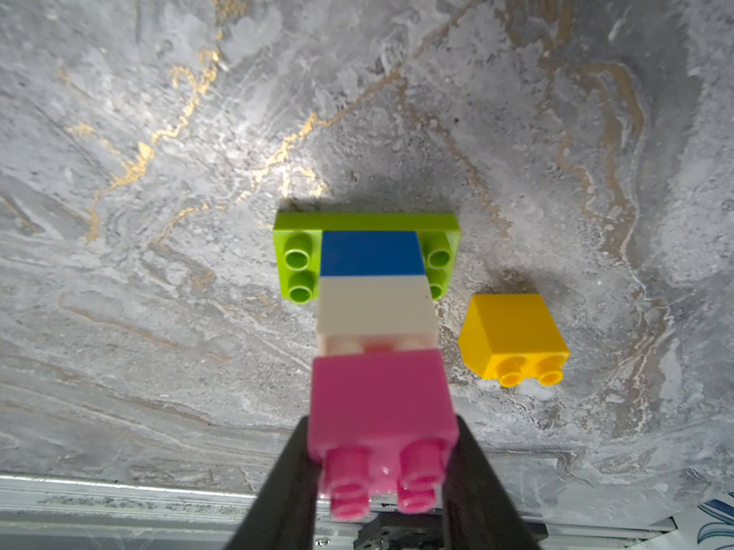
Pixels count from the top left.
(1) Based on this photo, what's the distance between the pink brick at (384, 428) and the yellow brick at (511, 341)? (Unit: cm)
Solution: I'd say 8.3 centimetres.
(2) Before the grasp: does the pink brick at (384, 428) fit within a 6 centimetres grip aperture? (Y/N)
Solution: Y.
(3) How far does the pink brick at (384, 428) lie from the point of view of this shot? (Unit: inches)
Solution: Roughly 3.0 inches.
